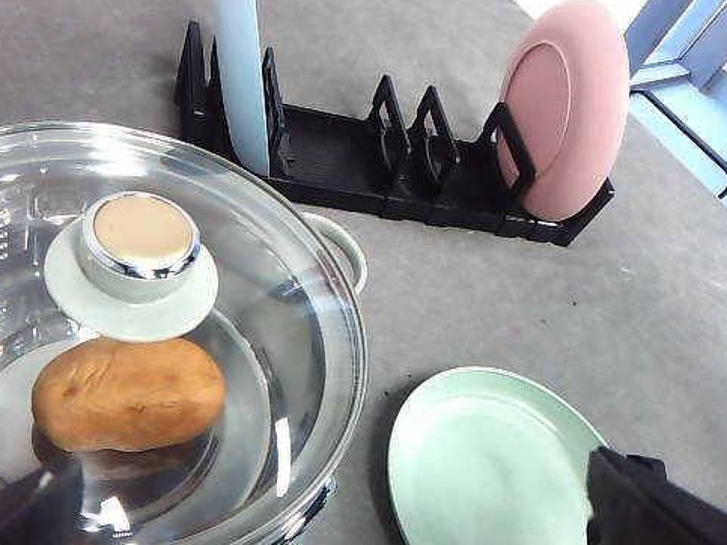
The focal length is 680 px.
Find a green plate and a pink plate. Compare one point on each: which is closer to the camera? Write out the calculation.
Green plate: at (488, 449), depth ≈ 51.6 cm
Pink plate: at (565, 80), depth ≈ 58.5 cm
Comparison: 51.6 < 58.5
Closer to the camera: green plate
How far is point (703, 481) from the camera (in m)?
0.58
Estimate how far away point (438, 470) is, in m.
0.49
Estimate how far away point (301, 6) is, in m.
0.82
